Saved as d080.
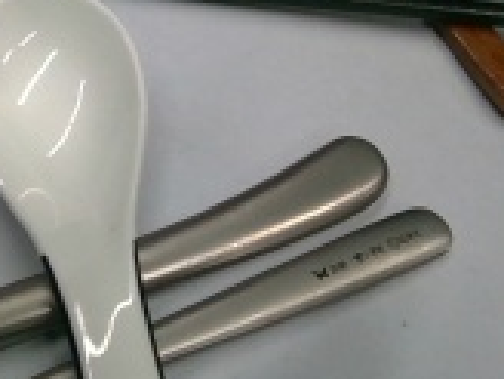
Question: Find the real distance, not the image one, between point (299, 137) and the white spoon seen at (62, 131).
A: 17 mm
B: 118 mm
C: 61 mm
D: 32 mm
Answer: C

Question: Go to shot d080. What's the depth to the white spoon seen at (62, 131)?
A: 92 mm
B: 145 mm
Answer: B

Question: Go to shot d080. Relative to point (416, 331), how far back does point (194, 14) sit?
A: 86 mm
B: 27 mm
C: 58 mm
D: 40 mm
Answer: D

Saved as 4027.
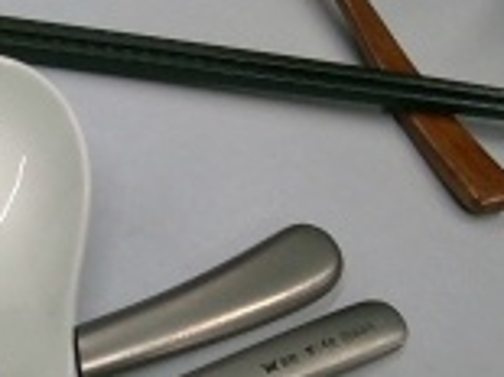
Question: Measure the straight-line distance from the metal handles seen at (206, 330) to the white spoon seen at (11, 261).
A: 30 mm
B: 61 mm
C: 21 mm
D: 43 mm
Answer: D

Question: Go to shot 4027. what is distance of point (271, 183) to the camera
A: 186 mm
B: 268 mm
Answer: A

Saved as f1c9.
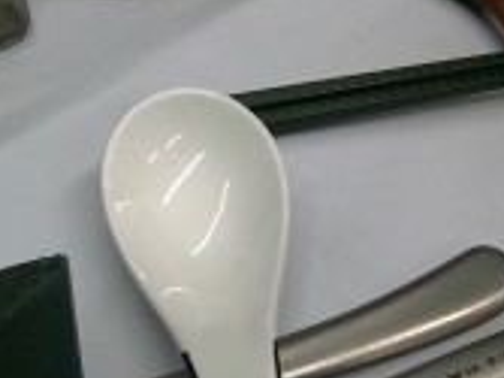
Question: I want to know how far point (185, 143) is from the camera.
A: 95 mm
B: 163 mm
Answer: B

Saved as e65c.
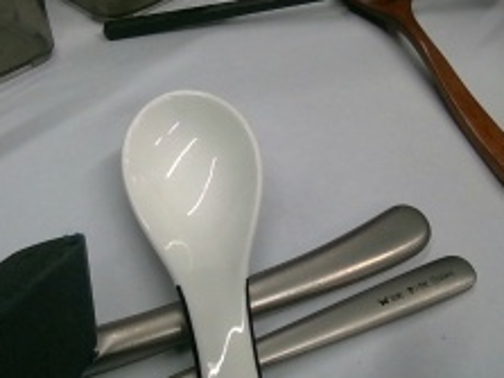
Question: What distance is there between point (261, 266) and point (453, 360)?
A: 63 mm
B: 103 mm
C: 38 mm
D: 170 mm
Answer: A

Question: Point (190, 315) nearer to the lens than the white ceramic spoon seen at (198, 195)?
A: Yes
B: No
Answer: A

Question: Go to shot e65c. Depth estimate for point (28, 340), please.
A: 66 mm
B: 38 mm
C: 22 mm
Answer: A

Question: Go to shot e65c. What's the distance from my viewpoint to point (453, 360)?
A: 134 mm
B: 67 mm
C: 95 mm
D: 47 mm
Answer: A

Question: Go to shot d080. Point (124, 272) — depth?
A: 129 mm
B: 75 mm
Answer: A

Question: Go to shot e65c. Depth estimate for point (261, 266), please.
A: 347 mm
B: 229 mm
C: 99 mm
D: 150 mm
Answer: D

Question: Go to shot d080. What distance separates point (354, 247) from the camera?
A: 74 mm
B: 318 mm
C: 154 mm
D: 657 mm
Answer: C

